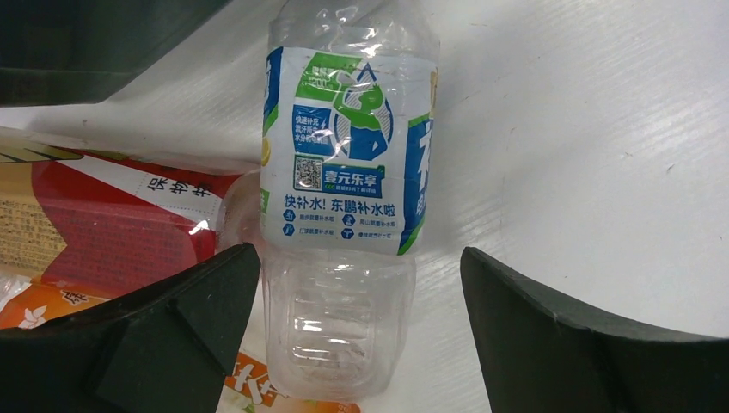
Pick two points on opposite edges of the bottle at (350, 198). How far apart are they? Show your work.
Real span ≈ 5.8 cm
Endpoints: (261, 194), (425, 203)
Apparent span = √((425 − 261)² + (203 − 194)²) = 164 px
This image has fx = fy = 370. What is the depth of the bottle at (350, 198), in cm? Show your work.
Depth = focal length × real span / apparent span = 370 × 5.8 / 164 = 13.1 cm
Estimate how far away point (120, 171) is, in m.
0.13
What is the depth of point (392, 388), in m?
0.22
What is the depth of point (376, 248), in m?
0.13
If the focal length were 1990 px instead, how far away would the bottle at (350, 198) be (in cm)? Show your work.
Depth = focal length × real span / apparent span = 1990 × 5.8 / 164 = 70.4 cm
